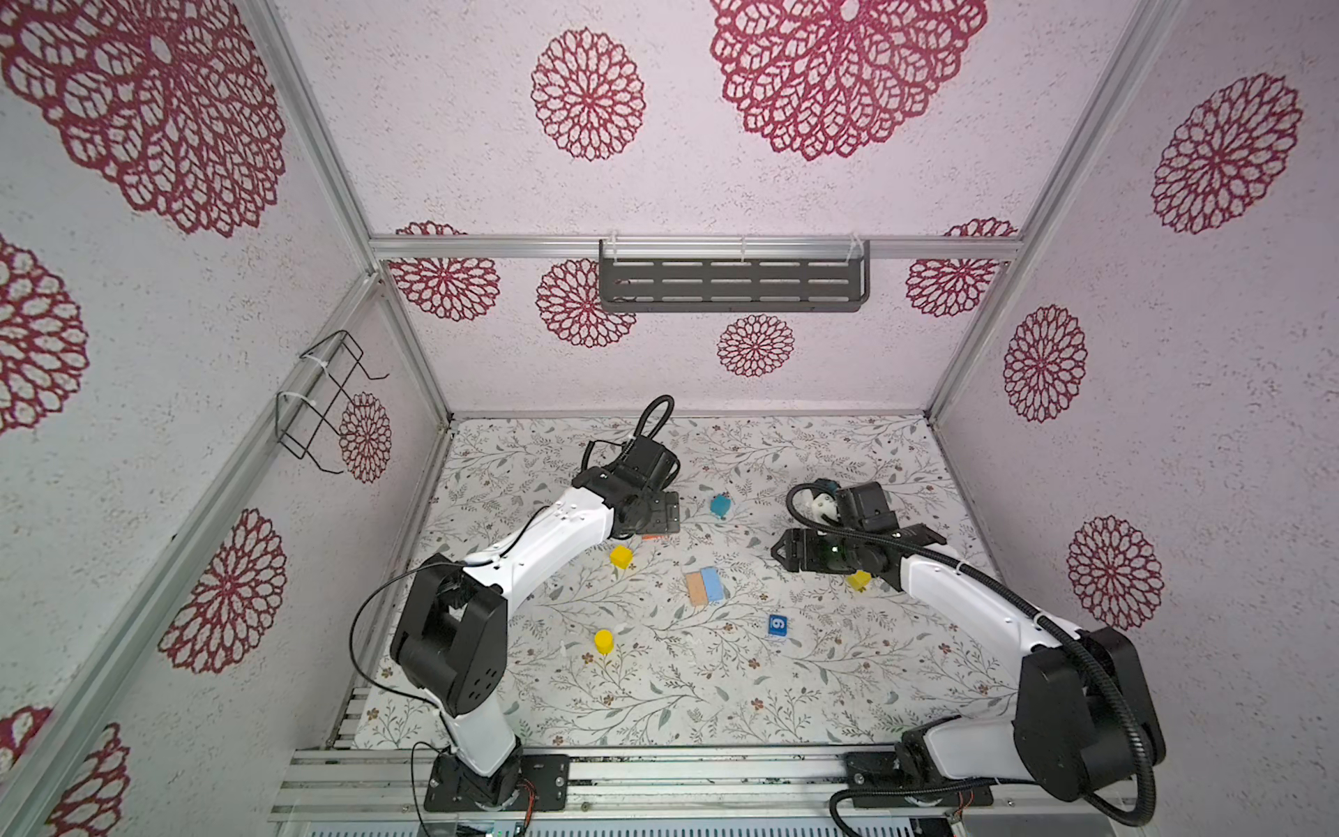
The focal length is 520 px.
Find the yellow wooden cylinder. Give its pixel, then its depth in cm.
(603, 641), 86.8 cm
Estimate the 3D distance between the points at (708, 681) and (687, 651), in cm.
5.9
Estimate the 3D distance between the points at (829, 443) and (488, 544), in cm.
76.9
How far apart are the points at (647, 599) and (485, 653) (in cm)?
50.0
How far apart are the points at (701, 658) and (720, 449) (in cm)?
47.2
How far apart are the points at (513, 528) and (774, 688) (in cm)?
57.2
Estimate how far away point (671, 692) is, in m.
0.841
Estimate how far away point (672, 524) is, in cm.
82.0
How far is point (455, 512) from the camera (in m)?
1.069
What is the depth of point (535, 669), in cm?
86.1
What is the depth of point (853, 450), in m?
1.177
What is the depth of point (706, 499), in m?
1.086
